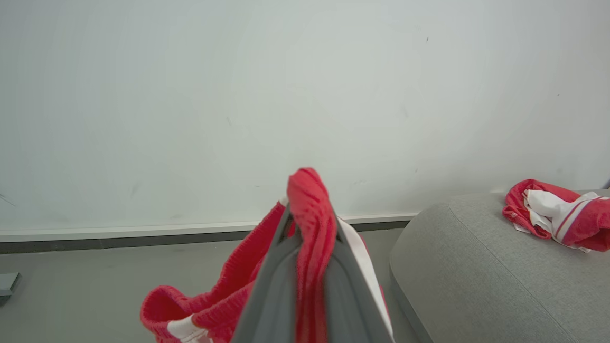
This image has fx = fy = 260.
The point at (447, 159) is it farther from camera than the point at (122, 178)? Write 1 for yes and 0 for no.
1
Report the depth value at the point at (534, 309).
0.369 m.
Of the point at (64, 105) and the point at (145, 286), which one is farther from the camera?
The point at (145, 286).
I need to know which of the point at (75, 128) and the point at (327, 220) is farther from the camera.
The point at (75, 128).
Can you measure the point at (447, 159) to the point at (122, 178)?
0.890 m.
